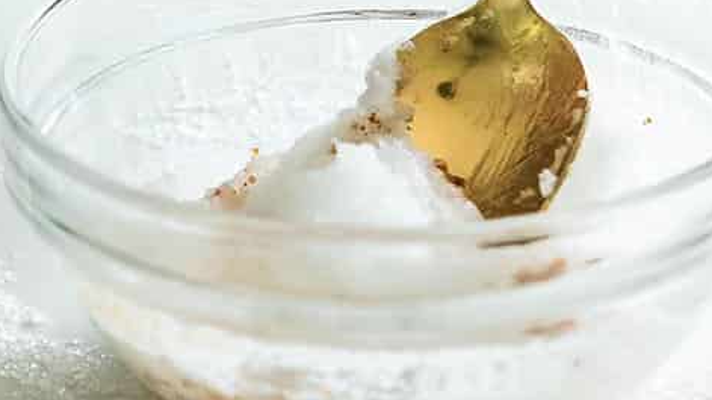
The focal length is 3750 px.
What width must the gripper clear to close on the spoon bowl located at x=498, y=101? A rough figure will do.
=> 0.03 metres
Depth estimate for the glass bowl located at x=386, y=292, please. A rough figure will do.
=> 0.55 metres
